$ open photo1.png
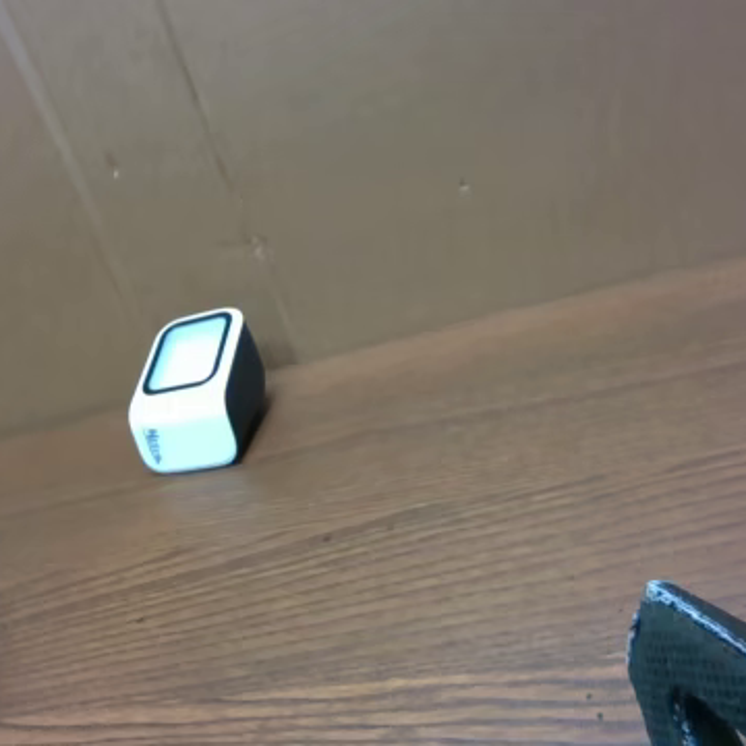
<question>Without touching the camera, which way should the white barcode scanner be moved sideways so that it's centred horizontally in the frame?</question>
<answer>right</answer>
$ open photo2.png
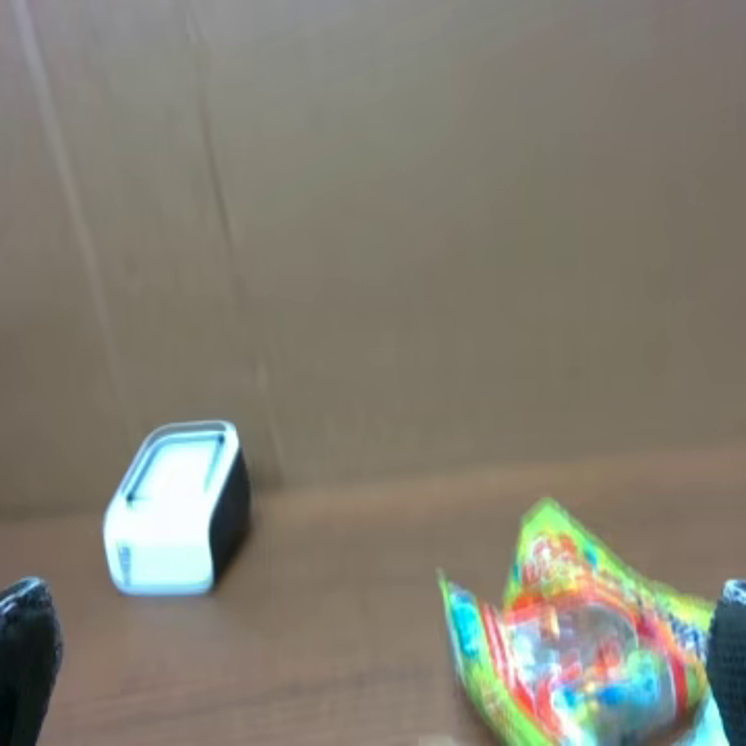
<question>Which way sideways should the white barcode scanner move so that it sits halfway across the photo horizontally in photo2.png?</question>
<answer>right</answer>
